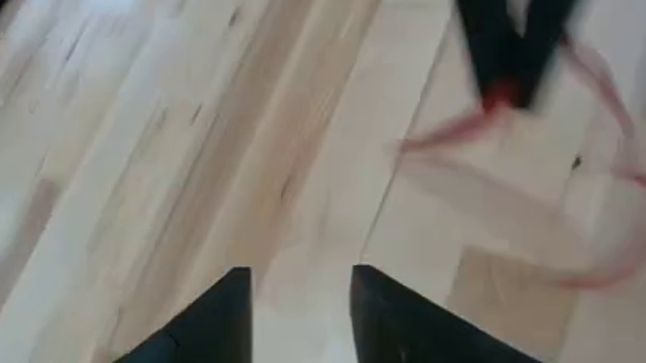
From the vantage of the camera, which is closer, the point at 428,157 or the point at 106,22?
the point at 428,157

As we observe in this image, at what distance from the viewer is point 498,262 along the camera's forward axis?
228 mm

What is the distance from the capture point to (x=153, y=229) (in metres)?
0.299

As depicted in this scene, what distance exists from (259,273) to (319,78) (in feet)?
0.398

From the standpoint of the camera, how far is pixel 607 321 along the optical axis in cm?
20.6

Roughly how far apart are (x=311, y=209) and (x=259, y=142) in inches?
2.26

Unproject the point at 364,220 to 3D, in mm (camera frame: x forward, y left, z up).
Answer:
(257, -19, -19)

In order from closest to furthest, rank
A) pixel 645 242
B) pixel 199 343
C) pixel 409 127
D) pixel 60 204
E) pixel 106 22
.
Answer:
pixel 199 343
pixel 645 242
pixel 409 127
pixel 60 204
pixel 106 22

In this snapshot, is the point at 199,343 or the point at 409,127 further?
the point at 409,127

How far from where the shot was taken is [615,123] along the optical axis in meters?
0.239

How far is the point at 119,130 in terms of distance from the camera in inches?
13.68

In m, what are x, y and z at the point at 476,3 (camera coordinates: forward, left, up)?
(0.096, -0.027, 0.032)

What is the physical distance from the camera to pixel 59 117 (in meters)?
0.378

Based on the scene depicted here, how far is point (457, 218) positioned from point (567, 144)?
58mm

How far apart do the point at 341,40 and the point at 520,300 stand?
17.8 cm

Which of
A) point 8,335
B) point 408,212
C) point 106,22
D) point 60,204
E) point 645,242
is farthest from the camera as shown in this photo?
point 106,22

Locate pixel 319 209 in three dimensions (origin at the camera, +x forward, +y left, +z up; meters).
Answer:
(0.268, 0.003, -0.015)

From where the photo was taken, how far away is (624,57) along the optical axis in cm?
25.1

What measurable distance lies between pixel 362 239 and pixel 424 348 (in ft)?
0.595

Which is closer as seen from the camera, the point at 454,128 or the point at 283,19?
the point at 454,128

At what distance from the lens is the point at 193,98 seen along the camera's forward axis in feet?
1.098

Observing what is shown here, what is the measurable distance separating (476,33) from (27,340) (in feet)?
1.036

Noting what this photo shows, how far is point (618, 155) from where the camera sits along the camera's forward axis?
0.763ft
